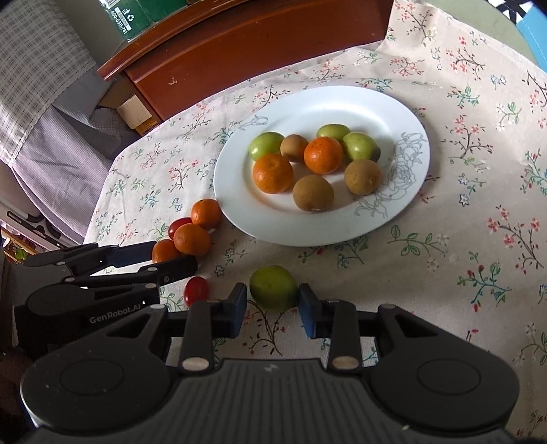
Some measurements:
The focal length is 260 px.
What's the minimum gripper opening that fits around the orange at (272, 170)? 0.034 meters
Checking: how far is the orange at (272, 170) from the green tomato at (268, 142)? 0.042 meters
